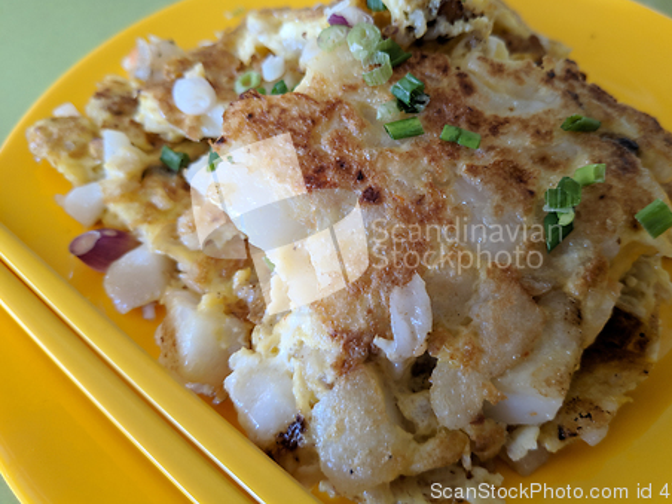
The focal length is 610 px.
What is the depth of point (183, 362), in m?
0.139
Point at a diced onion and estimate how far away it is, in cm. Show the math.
Position in the image: (101, 247)
Opposite edges: (70, 252), (139, 241)
Size in pixels = √((139 − 70)² + (252 − 241)²) = 70 px
Physical size ≈ 1.8 cm
Distance = focal length × physical size / size in pixels = 610 × 1.8 / 70 = 15.7 cm
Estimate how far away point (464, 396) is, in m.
0.116
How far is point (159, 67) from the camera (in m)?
0.181
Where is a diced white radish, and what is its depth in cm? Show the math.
Position in the image: (260, 396)
Opposite edges: (244, 350), (275, 437)
Size in pixels = √((275 − 244)² + (437 − 350)²) = 92 px
Physical size ≈ 1.9 cm
Distance = focal length × physical size / size in pixels = 610 × 1.9 / 92 = 12.6 cm
